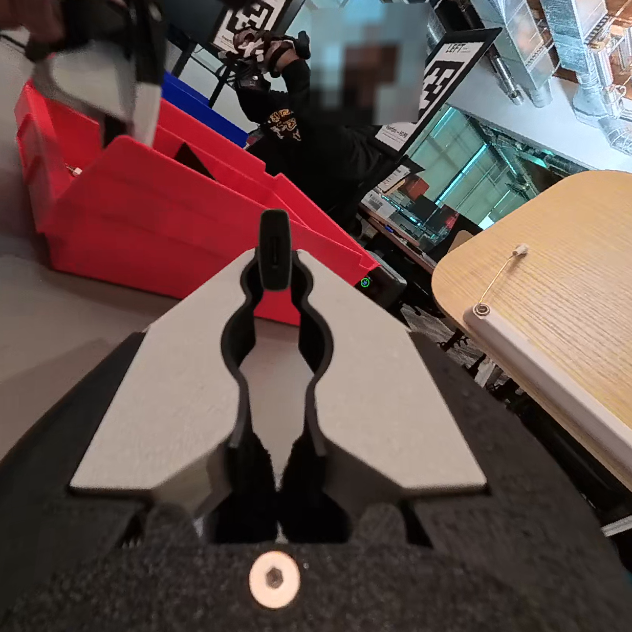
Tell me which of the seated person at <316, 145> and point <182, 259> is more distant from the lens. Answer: the seated person at <316, 145>
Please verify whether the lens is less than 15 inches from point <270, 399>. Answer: yes
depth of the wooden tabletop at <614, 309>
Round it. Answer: 14 inches
